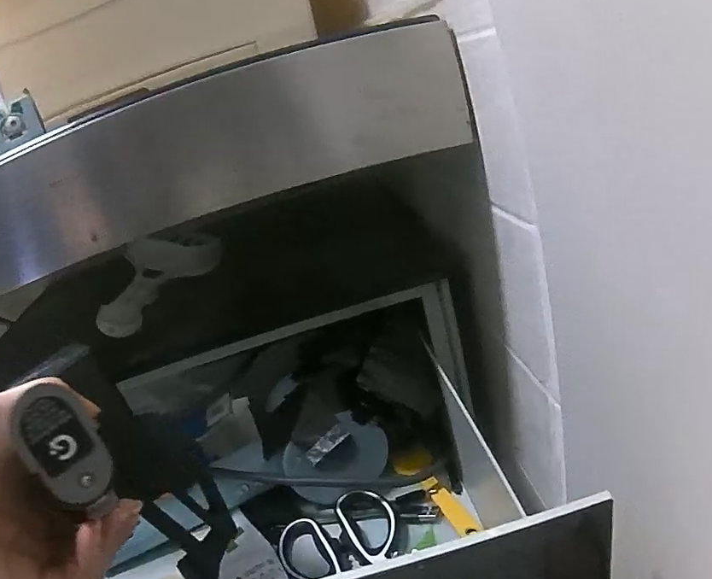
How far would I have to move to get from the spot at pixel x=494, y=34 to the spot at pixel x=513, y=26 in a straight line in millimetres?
25 mm
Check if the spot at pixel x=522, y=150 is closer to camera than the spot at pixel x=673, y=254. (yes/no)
no
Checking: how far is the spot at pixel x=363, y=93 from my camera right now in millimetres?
333 mm
